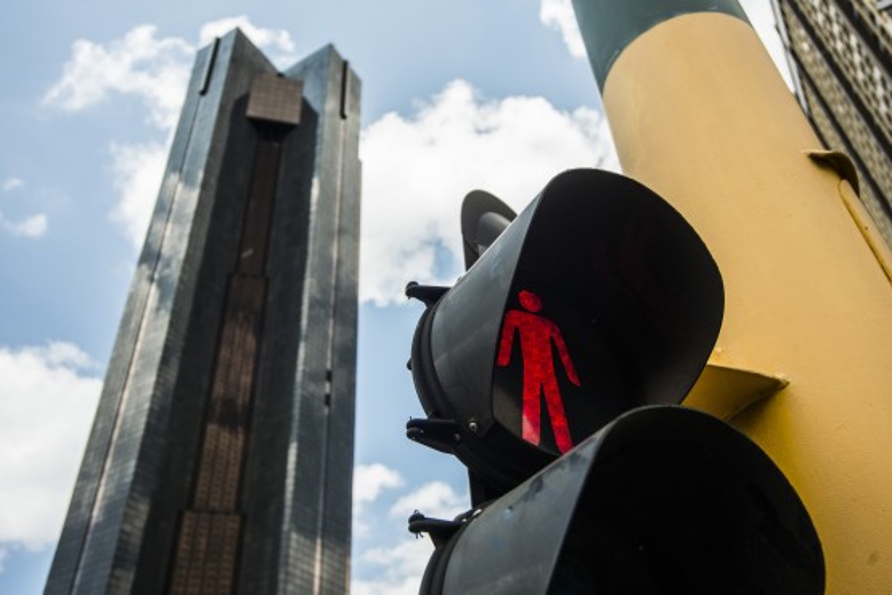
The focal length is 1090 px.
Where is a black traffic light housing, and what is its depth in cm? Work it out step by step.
Position in the image: (590, 304)
Endpoints: (417, 439), (683, 221)
Size in pixels = √((683 − 417)² + (439 − 221)²) = 344 px
True size ≈ 35.6 cm
Distance = focal length × true size ÷ size in pixels = 1090 × 35.6 ÷ 344 = 112.8 cm
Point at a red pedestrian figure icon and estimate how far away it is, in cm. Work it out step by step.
Position in the image: (539, 369)
Endpoints: (523, 291), (561, 452)
Size in pixels = √((561 − 523)² + (452 − 291)²) = 165 px
True size ≈ 16.6 cm
Distance = focal length × true size ÷ size in pixels = 1090 × 16.6 ÷ 165 = 109.7 cm
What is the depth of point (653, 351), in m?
1.184
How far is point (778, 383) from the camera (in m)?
1.159
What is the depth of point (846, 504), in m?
1.068
